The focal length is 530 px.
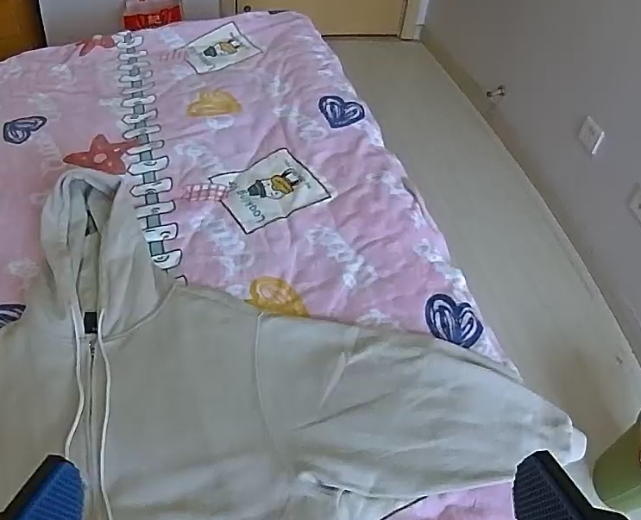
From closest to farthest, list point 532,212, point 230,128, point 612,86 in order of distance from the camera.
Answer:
1. point 230,128
2. point 612,86
3. point 532,212

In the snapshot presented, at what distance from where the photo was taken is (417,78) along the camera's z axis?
90.21 inches

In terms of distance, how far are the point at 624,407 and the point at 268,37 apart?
1.440 meters

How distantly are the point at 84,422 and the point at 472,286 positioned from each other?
1199mm

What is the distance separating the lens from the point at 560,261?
5.473 feet

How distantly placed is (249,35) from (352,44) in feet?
4.089

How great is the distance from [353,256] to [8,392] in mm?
598

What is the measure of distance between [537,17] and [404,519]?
1719 millimetres

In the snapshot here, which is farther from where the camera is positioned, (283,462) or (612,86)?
(612,86)

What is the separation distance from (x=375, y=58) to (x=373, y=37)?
198 millimetres

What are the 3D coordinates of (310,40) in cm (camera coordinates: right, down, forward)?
(-2.2, -58.4, 133.1)

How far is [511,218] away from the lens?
177.3cm

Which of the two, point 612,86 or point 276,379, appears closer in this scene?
point 276,379

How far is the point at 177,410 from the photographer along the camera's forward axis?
2.293 feet

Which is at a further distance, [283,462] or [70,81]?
[70,81]

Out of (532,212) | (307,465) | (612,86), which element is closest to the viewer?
(307,465)

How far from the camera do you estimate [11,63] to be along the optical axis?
1.257 m

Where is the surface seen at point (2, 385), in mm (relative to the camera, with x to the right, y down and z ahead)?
(-478, 179, 683)

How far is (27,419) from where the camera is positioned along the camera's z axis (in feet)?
2.167

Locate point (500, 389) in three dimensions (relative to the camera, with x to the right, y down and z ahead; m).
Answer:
(0.268, 0.185, 0.742)

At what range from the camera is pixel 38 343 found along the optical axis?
73.3 centimetres

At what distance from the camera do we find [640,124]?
132.8 centimetres

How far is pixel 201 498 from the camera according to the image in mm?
622
